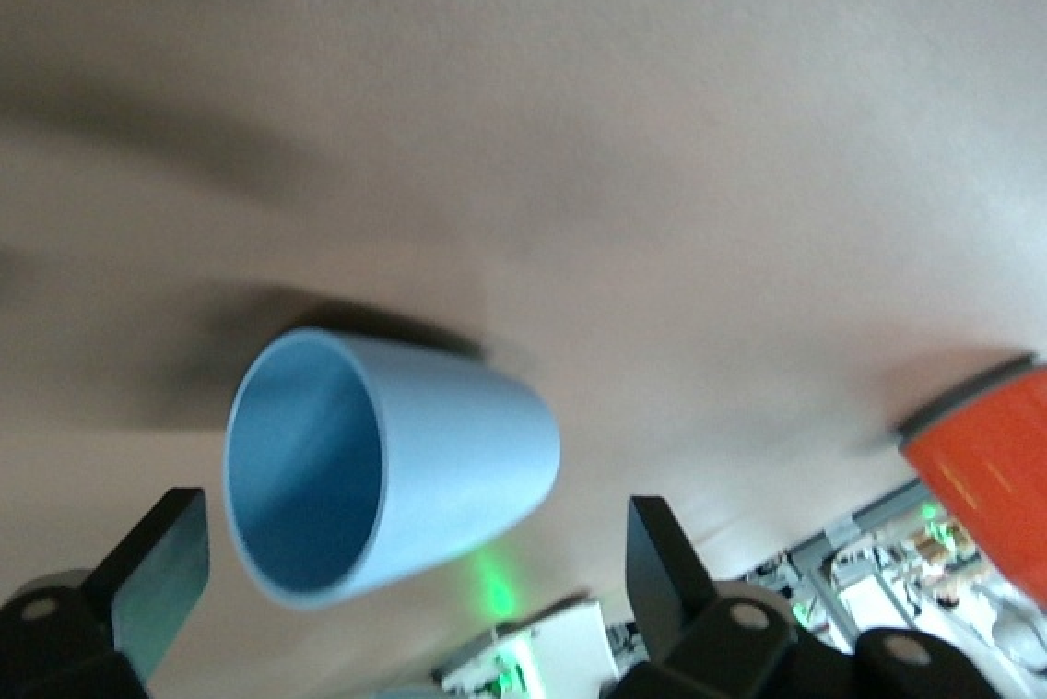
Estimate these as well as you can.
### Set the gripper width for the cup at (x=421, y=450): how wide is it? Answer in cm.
~11.0 centimeters

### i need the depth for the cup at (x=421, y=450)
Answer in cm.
~19.8 centimeters

